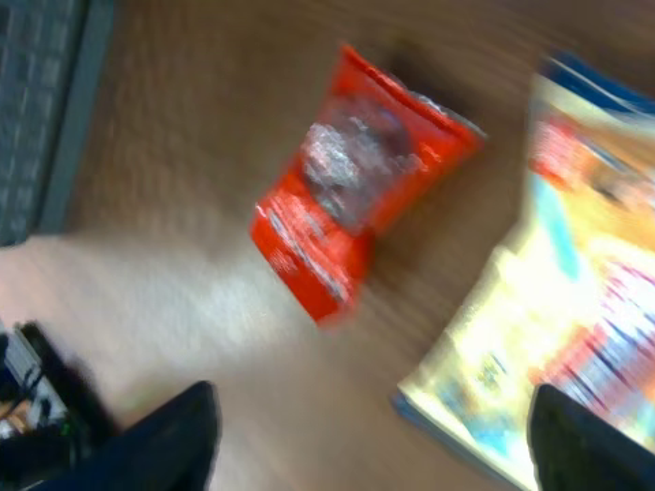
Determine whether the gripper fingers lie to the left or right of the bag at 640,292 in image coordinates.

left

Does the red packet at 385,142 appear to the left or to the right of the bag at 640,292 in the frame?

left

Would the fingertips go beyond being level with the bag at 640,292 if the gripper moved 76mm the way it points? (yes/no)

no

